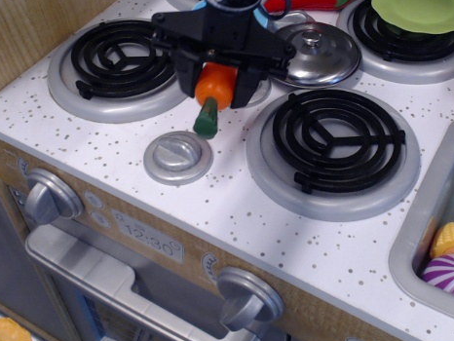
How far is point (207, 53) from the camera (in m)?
0.423
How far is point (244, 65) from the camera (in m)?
0.427
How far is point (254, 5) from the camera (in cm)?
36.9
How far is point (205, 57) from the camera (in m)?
0.428
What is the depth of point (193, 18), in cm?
41.3
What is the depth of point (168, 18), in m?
0.409
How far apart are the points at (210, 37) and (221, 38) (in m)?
0.007
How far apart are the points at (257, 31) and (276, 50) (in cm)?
2.0
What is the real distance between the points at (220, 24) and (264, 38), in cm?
3.9
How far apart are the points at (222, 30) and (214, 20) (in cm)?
0.9
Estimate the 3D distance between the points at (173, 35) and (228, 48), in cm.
4.7
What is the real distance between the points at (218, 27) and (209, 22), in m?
0.007
